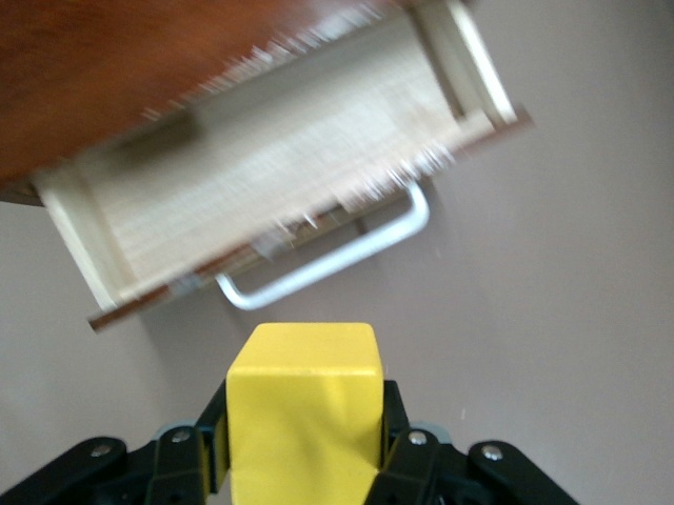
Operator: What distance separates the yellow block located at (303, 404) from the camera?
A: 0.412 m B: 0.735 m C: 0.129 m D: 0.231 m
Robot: C
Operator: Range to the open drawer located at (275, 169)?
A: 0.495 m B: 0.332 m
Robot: B
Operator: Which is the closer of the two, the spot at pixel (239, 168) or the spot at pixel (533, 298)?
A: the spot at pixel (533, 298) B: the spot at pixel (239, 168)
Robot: B
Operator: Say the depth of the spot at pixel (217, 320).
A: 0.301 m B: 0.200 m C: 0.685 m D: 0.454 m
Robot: D
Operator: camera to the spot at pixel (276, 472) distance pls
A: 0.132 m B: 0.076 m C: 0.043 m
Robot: A
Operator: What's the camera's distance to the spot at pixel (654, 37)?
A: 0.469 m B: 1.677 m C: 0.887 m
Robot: A
